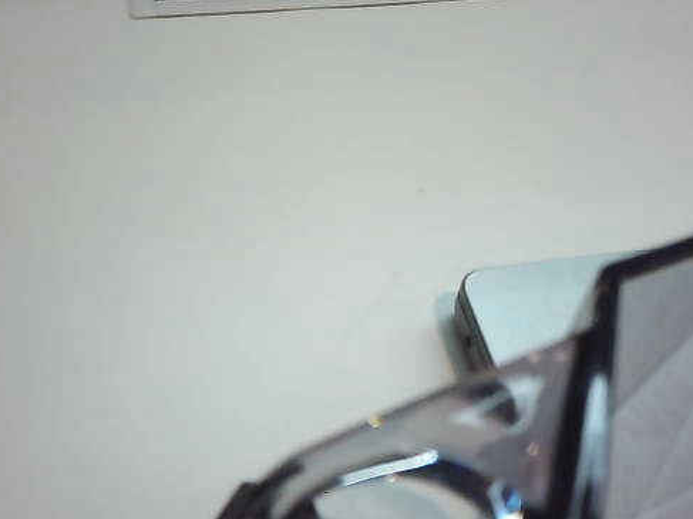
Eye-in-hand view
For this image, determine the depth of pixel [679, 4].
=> Roughly 40.5 centimetres
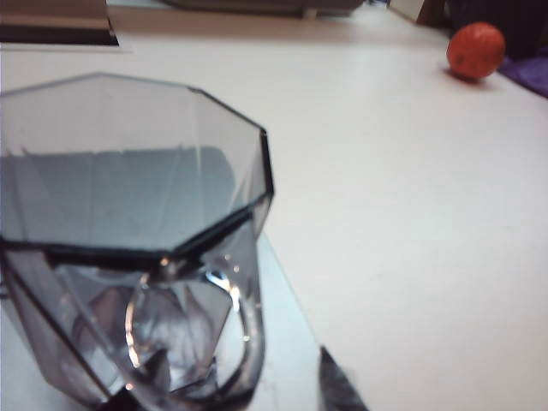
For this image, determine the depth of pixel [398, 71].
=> Roughly 54.7 centimetres
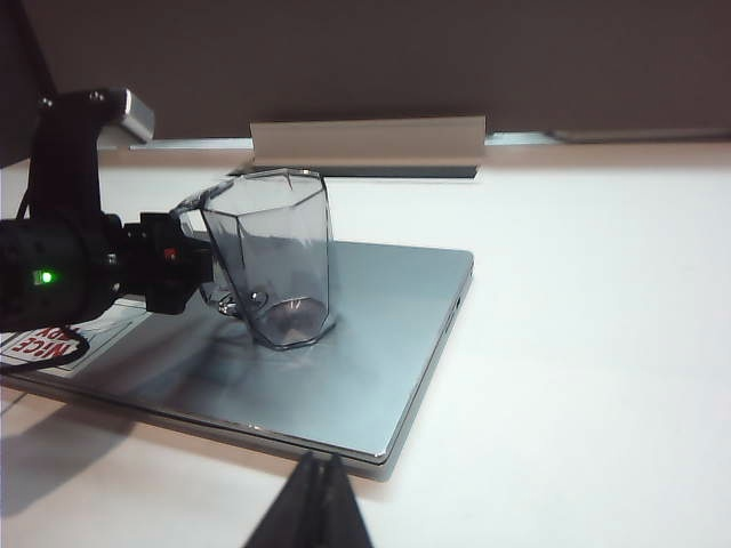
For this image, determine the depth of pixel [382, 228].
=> Roughly 54.9 centimetres
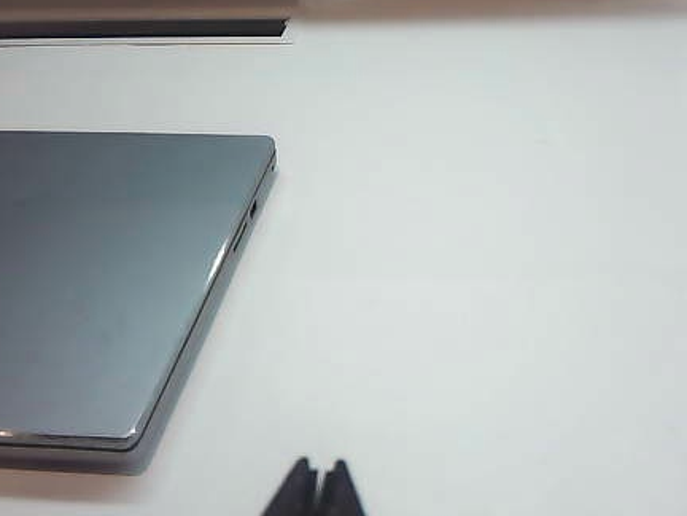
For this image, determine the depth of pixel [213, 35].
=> Roughly 64.9 centimetres
